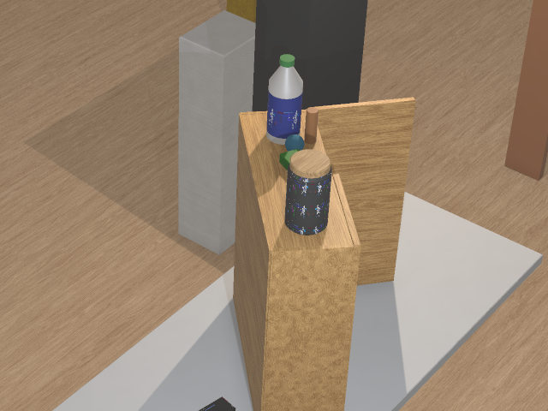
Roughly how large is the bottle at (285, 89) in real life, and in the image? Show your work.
True span ≈ 19.3 cm
Edge pixels: (283, 144), (287, 54)
Span in the image = √((287 − 283)² + (144 − 54)²) = 90 px
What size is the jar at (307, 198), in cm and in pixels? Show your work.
True span ≈ 16.1 cm
Edge pixels: (304, 235), (311, 150)
Span in the image = √((311 − 304)² + (235 − 150)²) = 85 px
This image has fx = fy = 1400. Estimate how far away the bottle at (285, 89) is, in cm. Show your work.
Distance = focal length × true span / span in the image = 1400 × 19.3 / 90 = 300.2 cm
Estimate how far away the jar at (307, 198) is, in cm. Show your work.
Distance = focal length × true span / span in the image = 1400 × 16.1 / 85 = 265.2 cm
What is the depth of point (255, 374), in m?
2.928
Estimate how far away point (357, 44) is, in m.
4.199
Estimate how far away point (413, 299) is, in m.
3.312
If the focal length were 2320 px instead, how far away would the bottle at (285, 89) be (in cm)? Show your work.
Distance = focal length × true span / span in the image = 2320 × 19.3 / 90 = 497.5 cm
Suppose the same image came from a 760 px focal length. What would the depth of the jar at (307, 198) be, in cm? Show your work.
Distance = focal length × true span / span in the image = 760 × 16.1 / 85 = 144.0 cm
